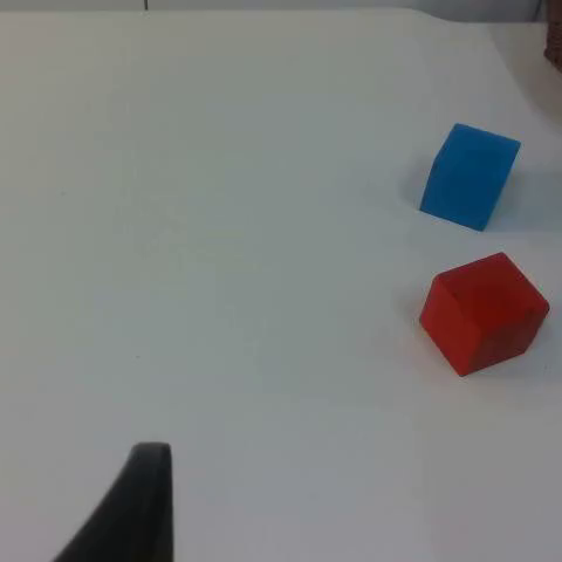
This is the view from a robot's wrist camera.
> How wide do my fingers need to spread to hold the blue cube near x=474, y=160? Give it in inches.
1.9 inches
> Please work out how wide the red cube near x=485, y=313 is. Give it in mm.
66 millimeters
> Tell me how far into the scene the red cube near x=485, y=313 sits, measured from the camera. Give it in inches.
16.8 inches
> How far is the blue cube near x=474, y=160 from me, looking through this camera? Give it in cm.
51.4 centimeters
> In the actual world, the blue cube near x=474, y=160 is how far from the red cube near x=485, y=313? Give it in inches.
5.5 inches
